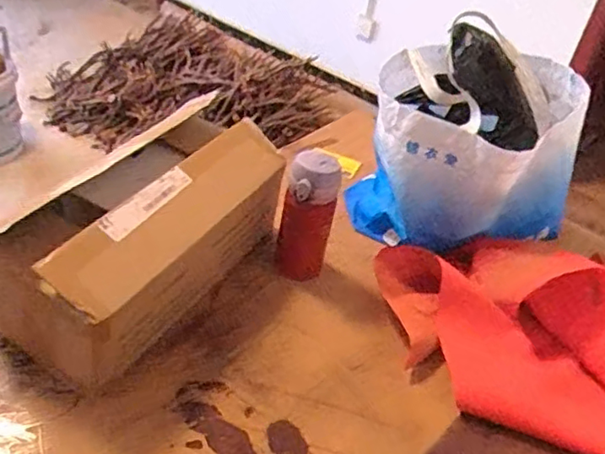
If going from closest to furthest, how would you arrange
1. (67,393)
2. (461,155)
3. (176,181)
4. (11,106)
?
(67,393) < (176,181) < (461,155) < (11,106)

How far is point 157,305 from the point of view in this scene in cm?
63.0

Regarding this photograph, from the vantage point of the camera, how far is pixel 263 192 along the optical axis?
756mm

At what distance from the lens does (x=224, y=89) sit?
8.044 feet

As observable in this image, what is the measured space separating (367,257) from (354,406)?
23.0 centimetres

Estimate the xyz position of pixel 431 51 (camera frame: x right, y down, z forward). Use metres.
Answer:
(0.198, -0.269, 0.938)

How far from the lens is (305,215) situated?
731 millimetres

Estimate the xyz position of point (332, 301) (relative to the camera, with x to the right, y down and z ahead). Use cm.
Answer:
(3.8, 9.6, 77.6)

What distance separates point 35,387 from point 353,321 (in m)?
0.370

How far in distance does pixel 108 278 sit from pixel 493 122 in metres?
0.545

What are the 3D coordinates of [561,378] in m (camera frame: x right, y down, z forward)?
(0.302, 0.177, 0.717)

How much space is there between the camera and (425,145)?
0.771 meters

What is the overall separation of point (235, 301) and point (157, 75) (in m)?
2.217

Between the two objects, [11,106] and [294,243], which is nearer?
[294,243]

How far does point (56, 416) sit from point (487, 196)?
0.560 meters

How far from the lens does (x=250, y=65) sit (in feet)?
8.854

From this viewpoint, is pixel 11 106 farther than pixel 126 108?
No

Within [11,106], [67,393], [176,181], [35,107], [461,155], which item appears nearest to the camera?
[67,393]

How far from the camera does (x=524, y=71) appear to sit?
28.50 inches

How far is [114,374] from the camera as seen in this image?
0.626m

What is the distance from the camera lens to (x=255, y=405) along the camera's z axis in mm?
644

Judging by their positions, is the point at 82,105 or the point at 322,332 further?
the point at 82,105

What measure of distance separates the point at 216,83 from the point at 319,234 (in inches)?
78.16
